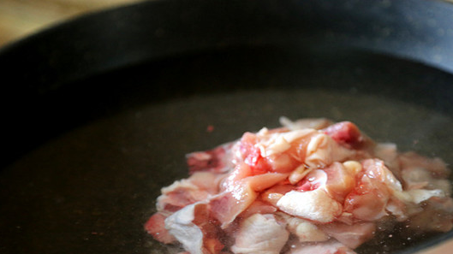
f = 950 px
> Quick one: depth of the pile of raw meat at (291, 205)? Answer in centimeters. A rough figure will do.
Maybe 49 cm.
